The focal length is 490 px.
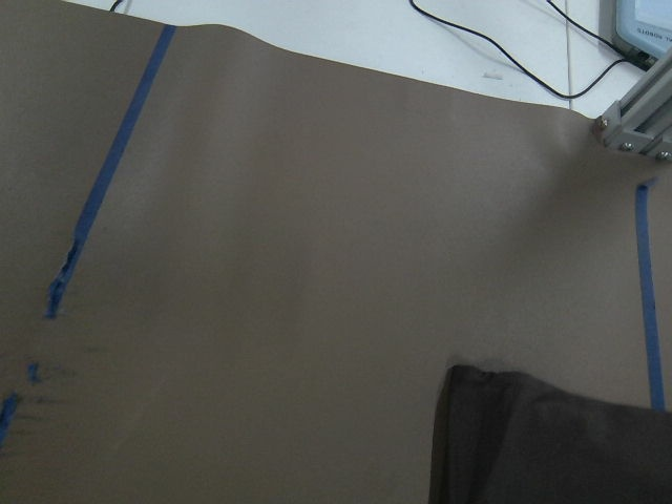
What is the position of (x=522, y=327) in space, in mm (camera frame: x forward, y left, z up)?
(335, -128, -50)

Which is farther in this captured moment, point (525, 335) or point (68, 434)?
point (525, 335)

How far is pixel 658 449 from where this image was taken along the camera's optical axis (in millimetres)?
312

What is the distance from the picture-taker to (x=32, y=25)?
386mm

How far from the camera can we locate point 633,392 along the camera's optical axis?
1.070 ft

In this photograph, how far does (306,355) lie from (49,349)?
0.505ft

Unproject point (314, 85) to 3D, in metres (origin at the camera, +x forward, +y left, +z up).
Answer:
(0.396, 0.018, 0.137)

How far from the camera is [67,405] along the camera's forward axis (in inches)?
11.09

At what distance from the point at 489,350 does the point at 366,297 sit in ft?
0.291

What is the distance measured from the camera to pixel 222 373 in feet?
0.982

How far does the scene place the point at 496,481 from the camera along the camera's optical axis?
29.2cm

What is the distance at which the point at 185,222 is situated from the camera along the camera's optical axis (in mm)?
336

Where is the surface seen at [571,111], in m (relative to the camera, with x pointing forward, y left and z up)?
(0.415, -0.200, 0.122)

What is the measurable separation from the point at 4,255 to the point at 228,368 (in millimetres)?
162

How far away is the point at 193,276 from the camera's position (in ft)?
1.053

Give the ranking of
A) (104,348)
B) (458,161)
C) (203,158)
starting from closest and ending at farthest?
(104,348) < (203,158) < (458,161)

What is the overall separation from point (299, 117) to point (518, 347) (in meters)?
0.233

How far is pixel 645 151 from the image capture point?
1.314ft

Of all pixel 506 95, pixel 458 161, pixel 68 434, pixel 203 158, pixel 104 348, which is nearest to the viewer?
pixel 68 434

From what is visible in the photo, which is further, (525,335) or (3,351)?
(525,335)

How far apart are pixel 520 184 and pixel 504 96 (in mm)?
221

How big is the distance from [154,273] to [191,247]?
0.095 feet

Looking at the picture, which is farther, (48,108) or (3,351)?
(48,108)
